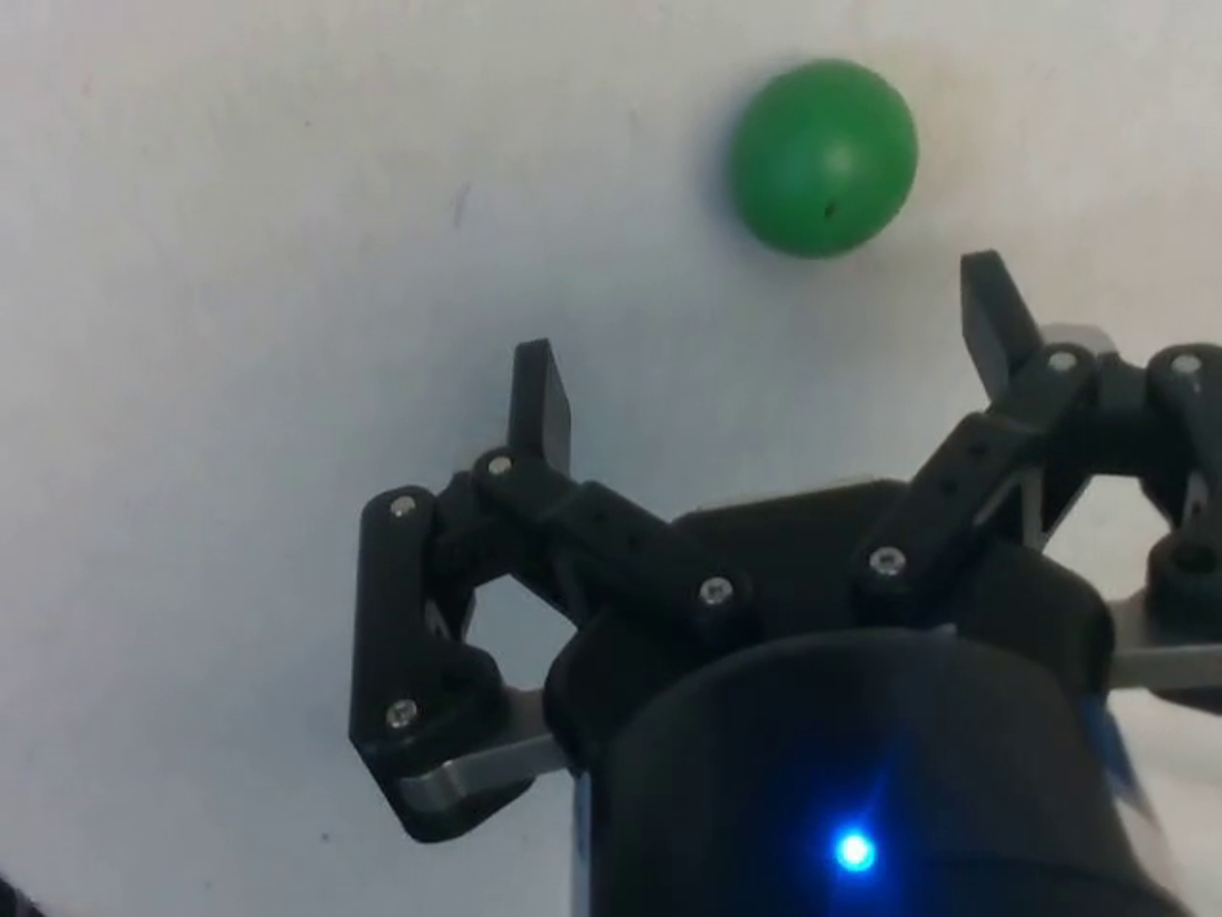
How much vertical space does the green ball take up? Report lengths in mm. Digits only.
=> 41
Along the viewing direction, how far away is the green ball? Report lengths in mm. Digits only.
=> 254
